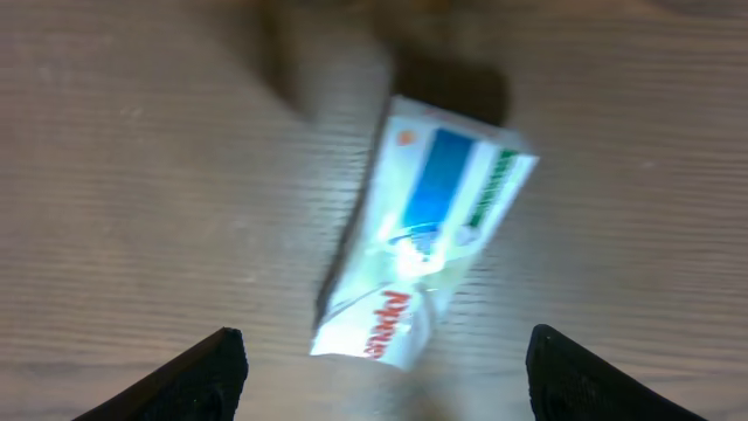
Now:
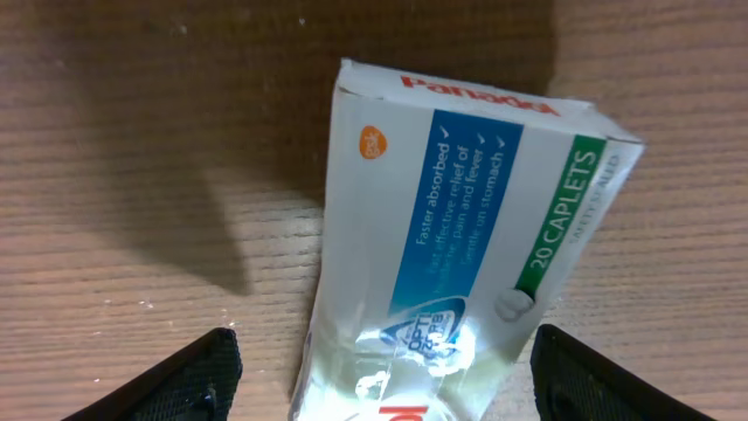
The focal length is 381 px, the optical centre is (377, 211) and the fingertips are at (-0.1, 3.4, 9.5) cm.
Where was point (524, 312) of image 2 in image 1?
[469, 242]
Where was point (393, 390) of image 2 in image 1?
[392, 279]
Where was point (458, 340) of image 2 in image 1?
[433, 253]
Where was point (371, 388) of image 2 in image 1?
[380, 276]
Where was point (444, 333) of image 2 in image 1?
[425, 246]
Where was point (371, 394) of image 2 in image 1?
[379, 280]
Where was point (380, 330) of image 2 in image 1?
[392, 241]
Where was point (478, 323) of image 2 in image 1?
[445, 244]
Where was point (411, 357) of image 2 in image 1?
[407, 261]
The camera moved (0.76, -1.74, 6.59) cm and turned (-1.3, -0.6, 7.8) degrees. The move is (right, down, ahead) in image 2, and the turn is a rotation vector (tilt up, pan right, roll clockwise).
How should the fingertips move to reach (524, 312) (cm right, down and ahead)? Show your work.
In image 1: (469, 242)
Lens distortion: small
With the camera's turn undone = (469, 242) rotated by (1.3, 0.6, -7.8) degrees = (476, 220)
Shift in y = 220 - 312 = -92 px
Pixels from centre = 220 - 211 = 9 px
Depth = (focal length · move down - pixels from centre · move ahead) / shift = (381 · (-1.74) - 9 · 6.59) / (-92) = (-662.94 - 59.31) / (-92) = -722.25 / (-92) = 7.9 cm
Right of the camera = (x - centre x) · depth / focal length = (524 - 377) · 7.9 / 381 = 3.0 cm
Down from the camera = (y - centre y) · depth / focal length = (312 - 211) · 7.9 / 381 = 2.1 cm
Offset = (right, down, depth) - fingertips = (3.0, 2.1, 7.9) - (-0.1, 3.4, 9.5) = (3.1, -1.3, -1.6) cm
Between the fingers? no
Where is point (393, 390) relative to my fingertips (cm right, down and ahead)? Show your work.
In image 1: (392, 279)
Lens distortion: small
With the camera's turn undone = (392, 279) rotated by (1.3, 0.6, -7.8) degrees = (404, 267)
Shift in y = 267 - 390 = -123 px
Pixels from centre = 267 - 211 = 56 px
Depth = (focal length · move down - pixels from centre · move ahead) / shift = (381 · (-1.74) - 56 · 6.59) / (-123) = (-662.94 - 369.04) / (-123) = -1031.98 / (-123) = 8.4 cm
Right of the camera = (x - centre x) · depth / focal length = (393 - 377) · 8.4 / 381 = 0.4 cm
Down from the camera = (y - centre y) · depth / focal length = (390 - 211) · 8.4 / 381 = 3.9 cm
Offset = (right, down, depth) - fingertips = (0.4, 3.9, 8.4) - (-0.1, 3.4, 9.5) = (0.5, 0.5, -1.1) cm
Between the fingers? yes
